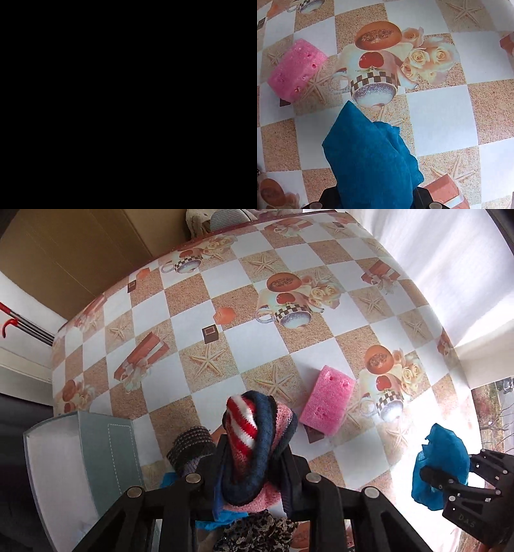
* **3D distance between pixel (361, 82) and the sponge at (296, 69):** 7.6 cm.
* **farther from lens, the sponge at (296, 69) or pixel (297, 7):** Pixel (297, 7).
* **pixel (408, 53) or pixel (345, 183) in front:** Pixel (345, 183).
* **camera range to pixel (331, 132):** 9.5 cm.
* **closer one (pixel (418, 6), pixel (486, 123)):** Pixel (486, 123).
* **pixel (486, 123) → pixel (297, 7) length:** 30.7 cm.
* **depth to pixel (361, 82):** 18.1 cm.
